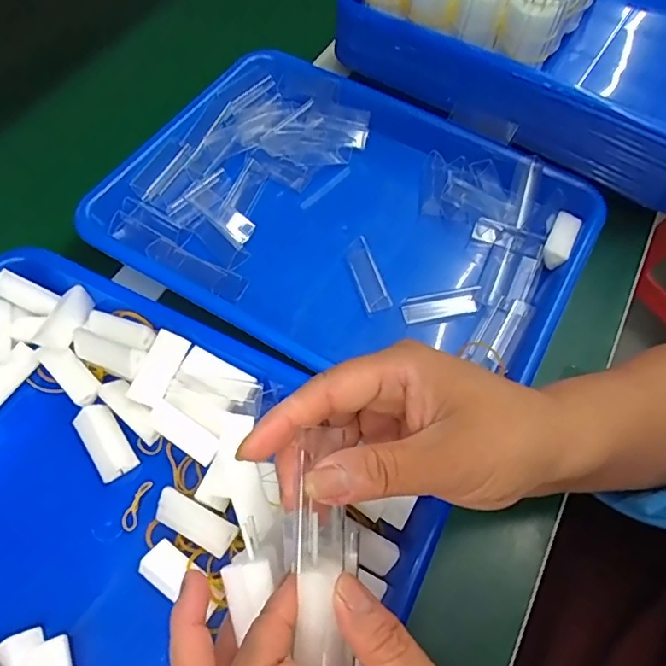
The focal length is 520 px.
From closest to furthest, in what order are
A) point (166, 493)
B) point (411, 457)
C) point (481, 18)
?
point (411, 457), point (166, 493), point (481, 18)

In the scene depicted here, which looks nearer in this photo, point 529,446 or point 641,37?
point 529,446

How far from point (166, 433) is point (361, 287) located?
170mm

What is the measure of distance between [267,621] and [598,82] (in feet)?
1.615

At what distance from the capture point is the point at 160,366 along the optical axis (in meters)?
0.318

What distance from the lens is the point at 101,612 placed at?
28.7cm

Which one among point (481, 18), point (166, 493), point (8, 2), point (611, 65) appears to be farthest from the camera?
point (8, 2)

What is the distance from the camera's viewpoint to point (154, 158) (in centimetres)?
41.0

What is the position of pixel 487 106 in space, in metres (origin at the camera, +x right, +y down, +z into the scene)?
(0.124, -0.182, 0.420)

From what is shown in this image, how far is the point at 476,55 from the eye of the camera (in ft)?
1.310

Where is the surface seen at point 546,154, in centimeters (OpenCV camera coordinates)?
(17.3, -14.4, 42.4)

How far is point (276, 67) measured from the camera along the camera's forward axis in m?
0.462

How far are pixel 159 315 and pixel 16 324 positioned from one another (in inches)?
3.60

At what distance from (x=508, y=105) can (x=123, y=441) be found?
372 mm

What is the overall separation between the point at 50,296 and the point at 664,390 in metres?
0.372

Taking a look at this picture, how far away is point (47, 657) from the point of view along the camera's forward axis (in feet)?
0.830

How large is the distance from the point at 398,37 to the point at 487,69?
77 millimetres

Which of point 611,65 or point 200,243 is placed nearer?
point 200,243

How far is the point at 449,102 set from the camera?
43.9 cm

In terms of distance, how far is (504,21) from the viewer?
0.389 metres

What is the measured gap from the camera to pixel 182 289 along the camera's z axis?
34.7 centimetres

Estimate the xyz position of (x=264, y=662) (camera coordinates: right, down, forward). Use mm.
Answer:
(-22, 107, 170)

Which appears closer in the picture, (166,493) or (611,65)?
(166,493)
